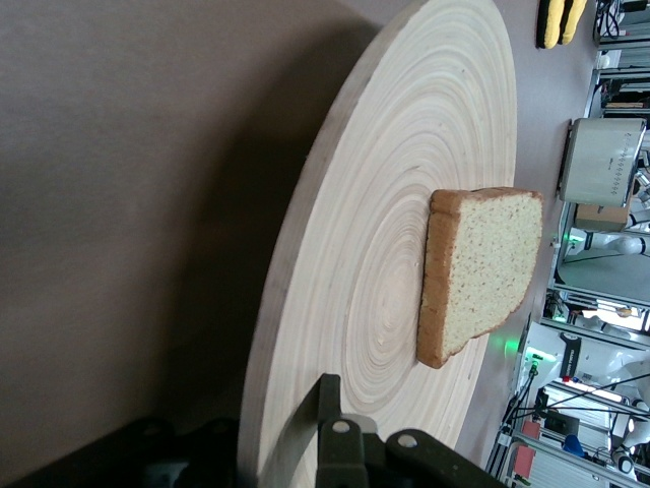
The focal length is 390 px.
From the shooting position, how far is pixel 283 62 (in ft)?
0.438

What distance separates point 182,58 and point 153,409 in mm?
100

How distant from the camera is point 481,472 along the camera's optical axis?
0.319ft

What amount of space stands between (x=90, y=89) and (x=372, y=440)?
119 mm

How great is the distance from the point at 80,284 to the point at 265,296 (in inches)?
1.72

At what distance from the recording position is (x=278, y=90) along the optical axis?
13.4cm

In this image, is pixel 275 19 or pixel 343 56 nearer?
pixel 275 19

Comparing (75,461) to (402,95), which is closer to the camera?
(75,461)

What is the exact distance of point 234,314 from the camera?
137 mm

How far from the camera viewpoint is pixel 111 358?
0.102m

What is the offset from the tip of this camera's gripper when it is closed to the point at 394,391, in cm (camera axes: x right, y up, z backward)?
(5.0, -2.3, -6.9)

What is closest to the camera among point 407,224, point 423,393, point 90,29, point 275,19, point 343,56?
point 90,29

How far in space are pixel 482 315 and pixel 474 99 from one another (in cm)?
14.5

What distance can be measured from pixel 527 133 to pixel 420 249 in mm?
451

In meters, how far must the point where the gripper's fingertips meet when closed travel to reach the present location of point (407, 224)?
0.102

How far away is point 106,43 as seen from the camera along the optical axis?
3.42 inches

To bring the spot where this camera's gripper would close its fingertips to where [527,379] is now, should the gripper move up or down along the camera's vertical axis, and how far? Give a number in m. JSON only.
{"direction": "down", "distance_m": 0.331}

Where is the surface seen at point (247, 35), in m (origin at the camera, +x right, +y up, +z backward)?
(-0.024, 0.064, -0.118)

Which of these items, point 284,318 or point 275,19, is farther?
point 275,19

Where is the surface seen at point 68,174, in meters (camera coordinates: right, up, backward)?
(-0.057, 0.016, -0.086)

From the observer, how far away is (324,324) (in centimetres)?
14.0

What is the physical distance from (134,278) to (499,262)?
23.8 centimetres

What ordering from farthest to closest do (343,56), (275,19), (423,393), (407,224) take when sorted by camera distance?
(423,393) → (407,224) → (343,56) → (275,19)

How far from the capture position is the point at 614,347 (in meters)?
1.087

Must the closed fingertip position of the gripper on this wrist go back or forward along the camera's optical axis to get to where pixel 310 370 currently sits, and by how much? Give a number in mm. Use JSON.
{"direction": "back", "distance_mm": 40}

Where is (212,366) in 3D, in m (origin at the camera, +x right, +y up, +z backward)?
(-0.039, -0.040, -0.133)

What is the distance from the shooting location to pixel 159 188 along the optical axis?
10.4 centimetres
